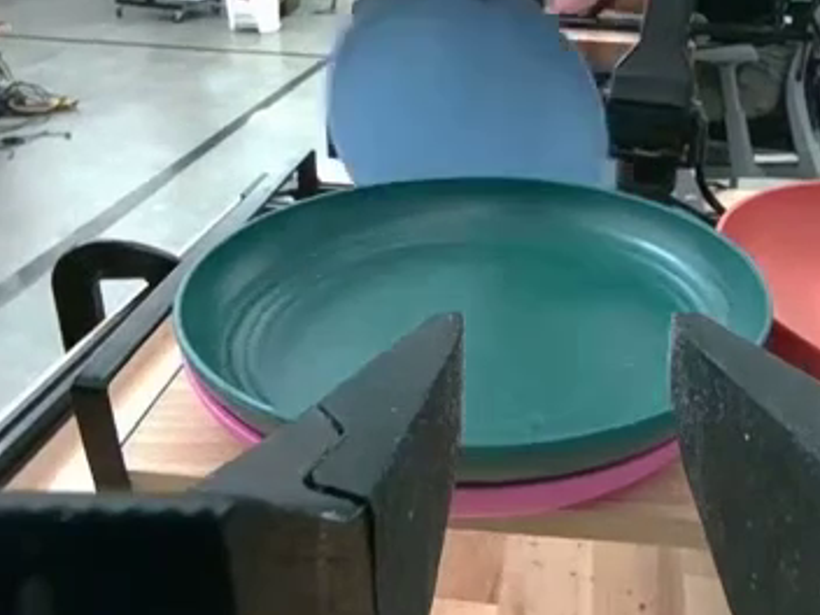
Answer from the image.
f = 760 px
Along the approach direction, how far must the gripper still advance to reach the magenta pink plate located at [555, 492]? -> 58 mm
